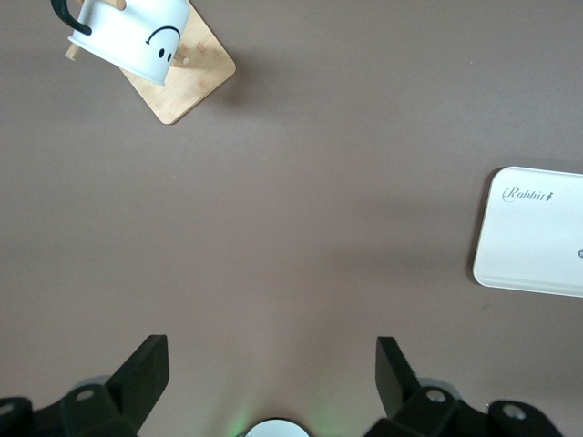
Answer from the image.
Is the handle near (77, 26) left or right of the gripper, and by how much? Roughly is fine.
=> 18 centimetres left
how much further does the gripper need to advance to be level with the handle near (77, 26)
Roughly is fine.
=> 17 centimetres
